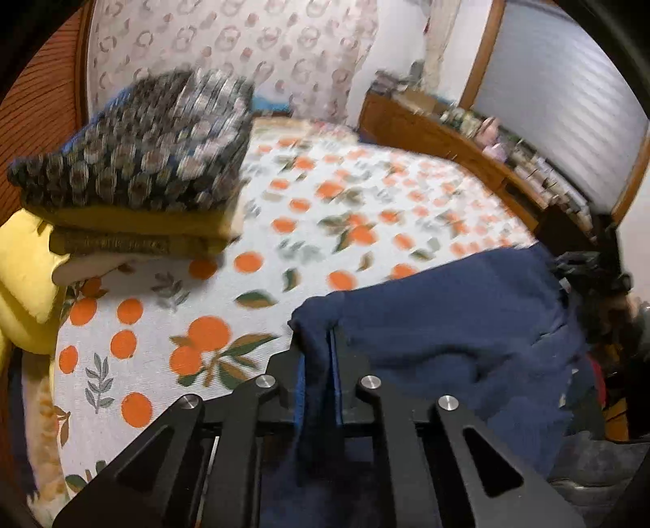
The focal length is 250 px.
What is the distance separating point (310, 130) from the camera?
3.746 ft

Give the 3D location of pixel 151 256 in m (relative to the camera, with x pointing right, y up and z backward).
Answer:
(-0.126, 0.013, -0.155)

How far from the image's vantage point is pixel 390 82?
152.4cm

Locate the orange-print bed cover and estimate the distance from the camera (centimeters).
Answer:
(308, 227), 21.5 centimeters

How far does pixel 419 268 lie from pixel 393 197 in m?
0.121

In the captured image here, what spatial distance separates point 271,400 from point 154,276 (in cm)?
13.0

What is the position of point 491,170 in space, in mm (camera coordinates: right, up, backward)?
(919, 556, -1031)

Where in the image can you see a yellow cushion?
[24, 276]

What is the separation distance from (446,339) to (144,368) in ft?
0.598

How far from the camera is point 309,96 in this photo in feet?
5.325

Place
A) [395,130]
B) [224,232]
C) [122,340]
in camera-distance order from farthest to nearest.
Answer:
[395,130]
[224,232]
[122,340]

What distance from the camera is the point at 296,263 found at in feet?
0.605

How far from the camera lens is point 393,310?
0.153 metres

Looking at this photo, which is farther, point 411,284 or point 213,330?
point 411,284

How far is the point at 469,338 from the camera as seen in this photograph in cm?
14.5

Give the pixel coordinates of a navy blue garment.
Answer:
(459,320)

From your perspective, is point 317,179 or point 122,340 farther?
point 317,179

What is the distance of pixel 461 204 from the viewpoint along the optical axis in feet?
1.132

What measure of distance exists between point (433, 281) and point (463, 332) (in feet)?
0.152

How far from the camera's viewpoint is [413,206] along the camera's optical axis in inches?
11.49
